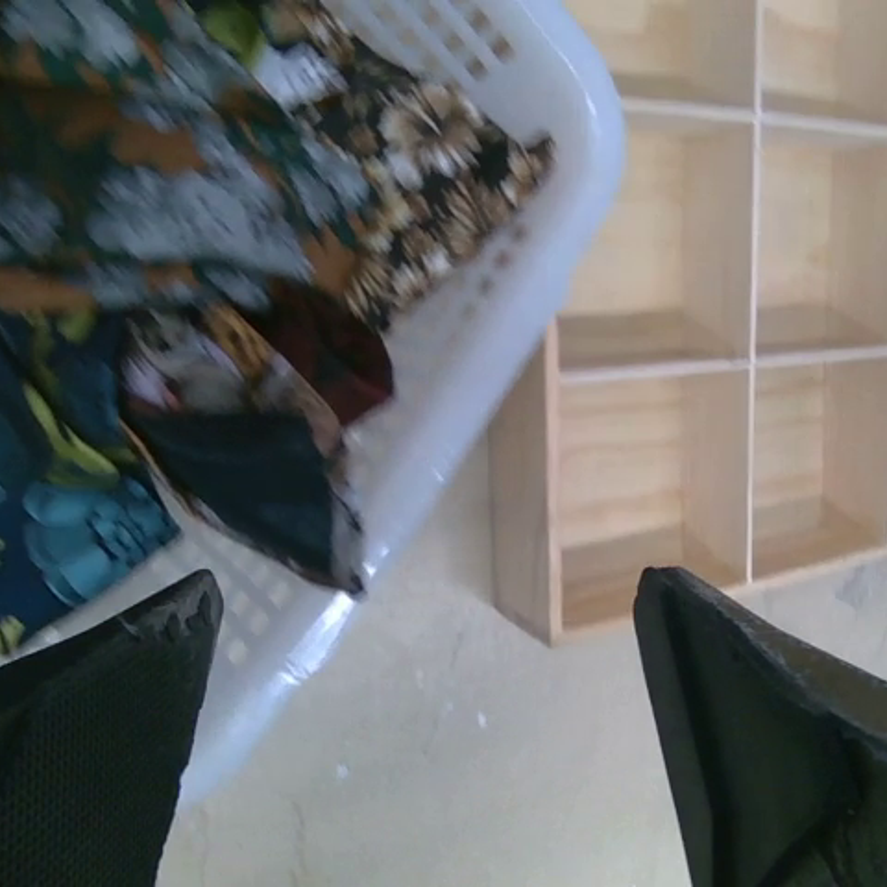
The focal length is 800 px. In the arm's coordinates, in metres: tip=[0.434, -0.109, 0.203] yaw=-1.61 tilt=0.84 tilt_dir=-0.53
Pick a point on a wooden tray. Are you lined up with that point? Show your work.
Wooden tray: pixel (862, 235)
Where the gripper would land, going straight down: (335, 522)
Gap right in the image ≈ 0.324 m
Gap up in the image ≈ 0.110 m
Image right, in the arm's axes = (cos(yaw), sin(yaw)) = (cos(-1.61), sin(-1.61)) = (-0.039, -0.999)
Image up, in the arm's axes = (-sin(yaw), cos(yaw)) = (0.999, -0.039)
Move = gap right × image right + gap up × image up = 0.324 × (-0.039, -0.999) + 0.110 × (0.999, -0.039) = (0.097, -0.328) m
New position = tip + move = (0.434, -0.109) + (0.097, -0.328) = (0.531, -0.437) m
Length of the move = √(0.097² + (-0.328)²) = 0.342 m
Lined up (within 0.02 m)? 0.342 ≥ 0.02, so no
